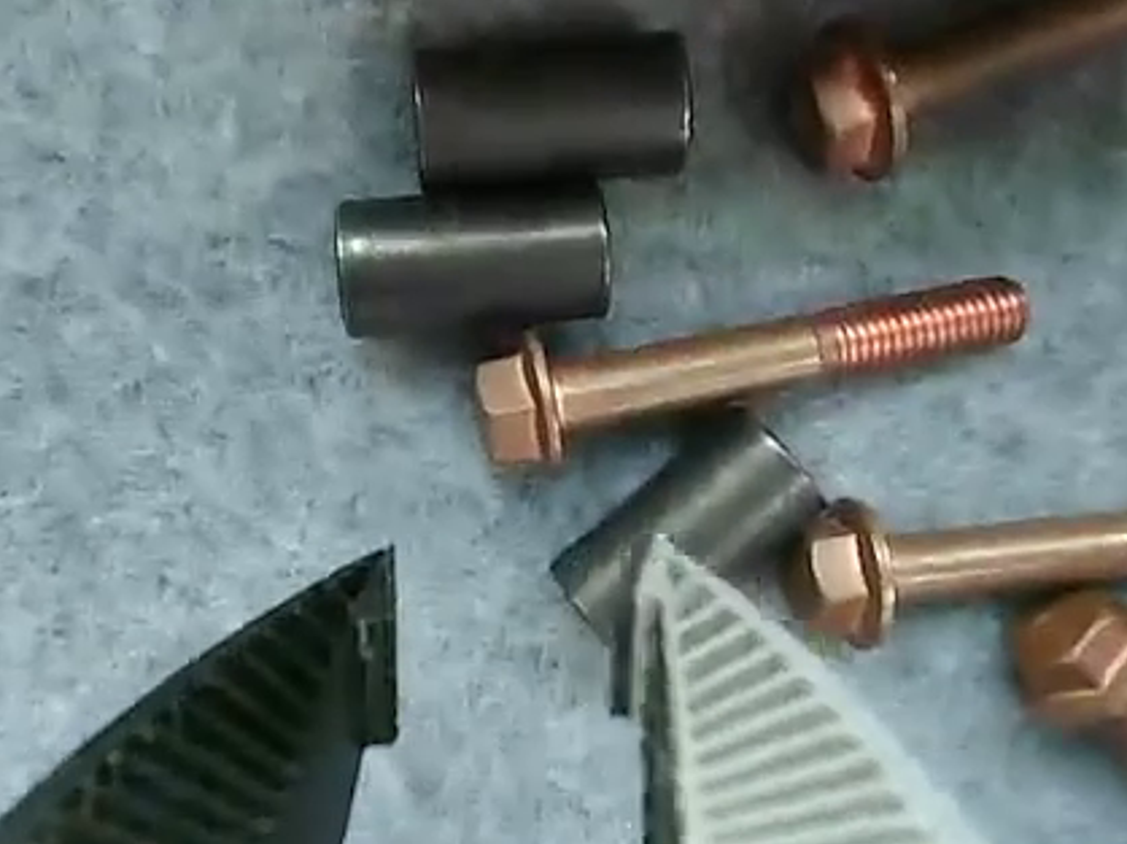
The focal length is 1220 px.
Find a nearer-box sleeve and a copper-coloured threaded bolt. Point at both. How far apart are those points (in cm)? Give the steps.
Nearer-box sleeve: pixel (556, 111), depth ~ 14.3 cm
Copper-coloured threaded bolt: pixel (1063, 551), depth ~ 16.0 cm
Gap in the image plane ~ 8.6 cm
Depth gap = 16.0 - 14.3 = 1.7 cm
Distance = sqrt(gap in the image plane**2 + depth gap**2) = sqrt(8.6**2 + 1.7**2) = 8.8 cm
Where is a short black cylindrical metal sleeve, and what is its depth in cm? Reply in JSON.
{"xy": [707, 513], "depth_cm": 15.1}
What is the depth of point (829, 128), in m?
0.144
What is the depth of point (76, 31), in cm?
15.2
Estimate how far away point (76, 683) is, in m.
0.167
